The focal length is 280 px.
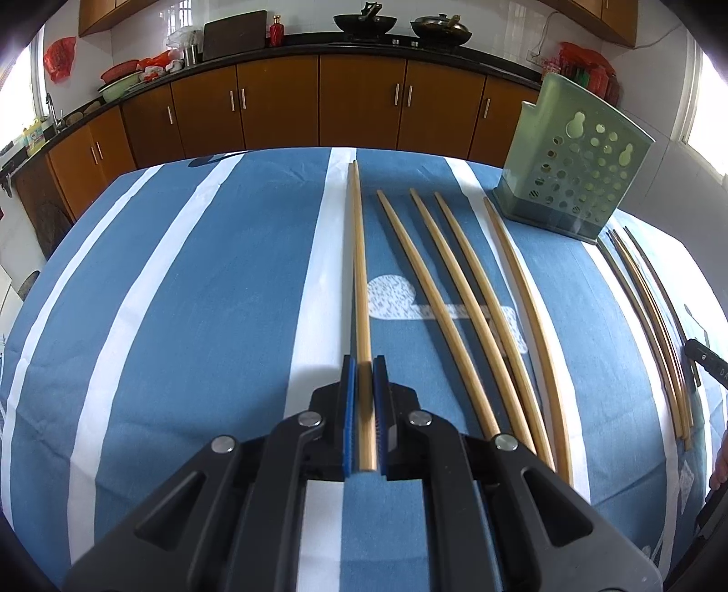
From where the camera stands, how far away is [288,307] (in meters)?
0.147

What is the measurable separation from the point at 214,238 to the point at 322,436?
0.548ft

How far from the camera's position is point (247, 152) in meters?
0.273

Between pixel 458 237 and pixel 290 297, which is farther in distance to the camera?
pixel 458 237

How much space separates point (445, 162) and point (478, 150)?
1182 millimetres

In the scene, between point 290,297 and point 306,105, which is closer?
point 290,297

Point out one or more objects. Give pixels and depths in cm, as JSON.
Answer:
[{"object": "perforated green plastic utensil holder", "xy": [573, 178], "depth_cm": 17.4}, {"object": "blue-and-white striped tablecloth", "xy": [182, 296], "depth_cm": 14.6}]

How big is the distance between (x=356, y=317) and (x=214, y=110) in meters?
1.394

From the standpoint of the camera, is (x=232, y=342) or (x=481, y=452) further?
(x=232, y=342)

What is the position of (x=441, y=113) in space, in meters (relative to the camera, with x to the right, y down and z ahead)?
(0.355, -0.839, 1.044)

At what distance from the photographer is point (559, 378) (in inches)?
5.00

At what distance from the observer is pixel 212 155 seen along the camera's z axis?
0.272 metres

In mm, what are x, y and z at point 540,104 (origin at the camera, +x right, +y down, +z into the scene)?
(136, -148, 143)

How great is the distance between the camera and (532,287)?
0.560 feet

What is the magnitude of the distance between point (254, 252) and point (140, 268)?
3.75 inches

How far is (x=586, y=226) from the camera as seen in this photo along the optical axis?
208mm

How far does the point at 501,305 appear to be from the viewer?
0.158m

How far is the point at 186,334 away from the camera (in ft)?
0.429
